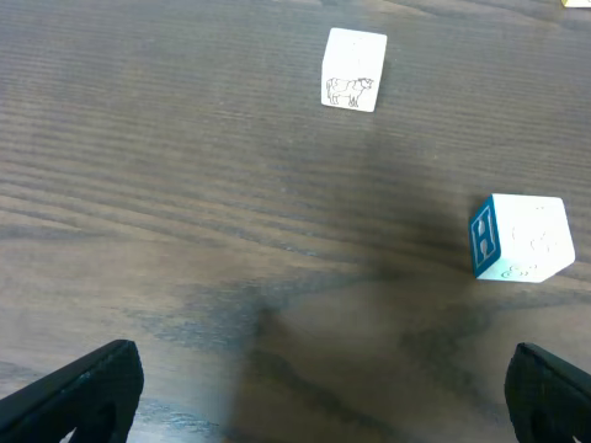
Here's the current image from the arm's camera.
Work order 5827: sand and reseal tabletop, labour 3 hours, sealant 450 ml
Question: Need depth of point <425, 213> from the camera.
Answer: I'd estimate 7.7 inches.

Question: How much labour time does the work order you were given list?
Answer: 3 hours

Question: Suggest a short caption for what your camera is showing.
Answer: Small picture blocks on dark wood

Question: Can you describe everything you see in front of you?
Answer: A dark wooden surface with visible grain fills the view. A white block with a cow drawing sits near the top, and another block with a white face and a blue side is at the right. Two black gripper fingers show at the lower corners, and a bit of something yellow and white peeks in at the top right.

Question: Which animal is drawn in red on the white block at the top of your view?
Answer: The animal on that block is a cow, but it's drawn in black lines rather than red.

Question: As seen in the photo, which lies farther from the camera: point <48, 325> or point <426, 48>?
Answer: Point <426, 48>.

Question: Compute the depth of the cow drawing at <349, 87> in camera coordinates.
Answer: Looks like 8.2 inches.

